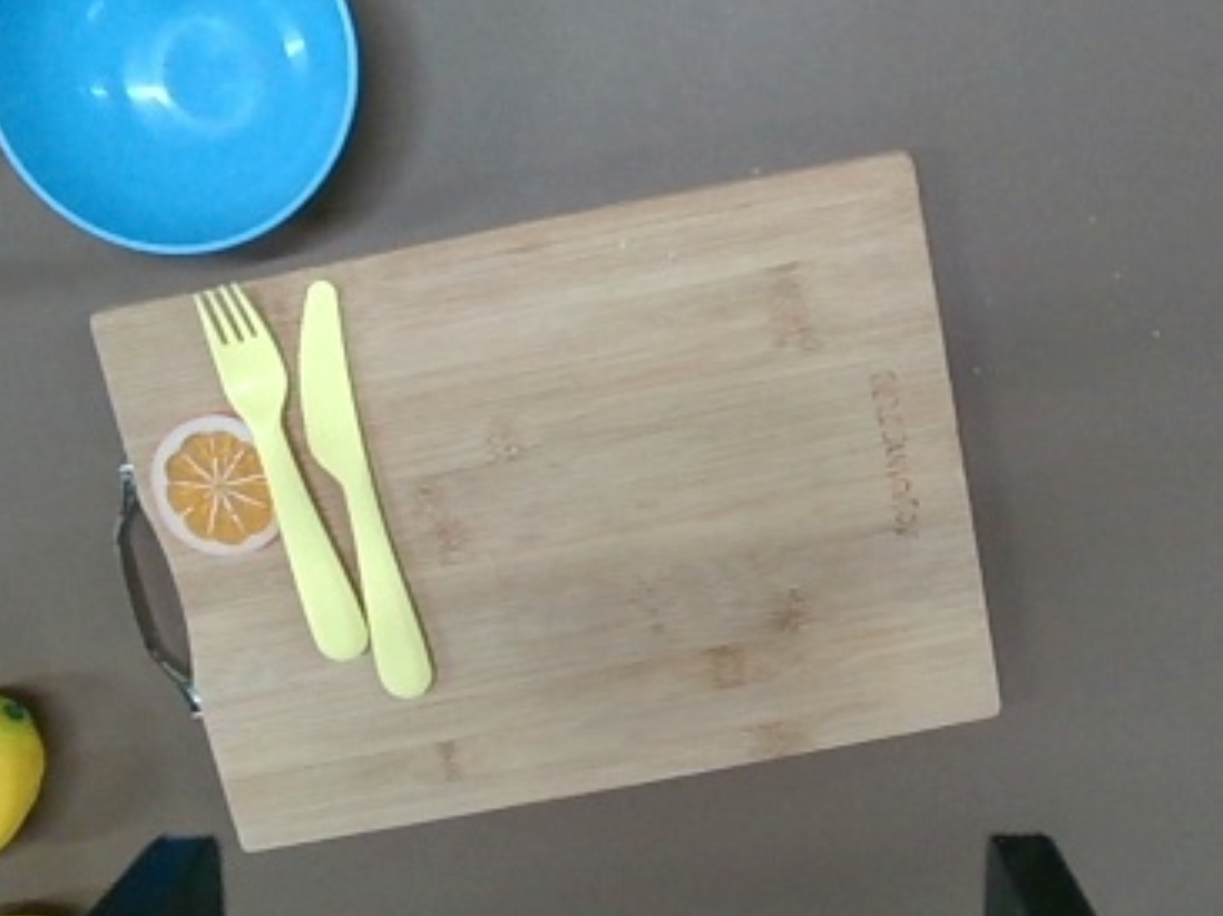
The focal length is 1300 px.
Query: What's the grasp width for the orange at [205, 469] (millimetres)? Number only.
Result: 44
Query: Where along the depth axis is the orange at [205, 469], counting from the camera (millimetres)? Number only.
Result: 516
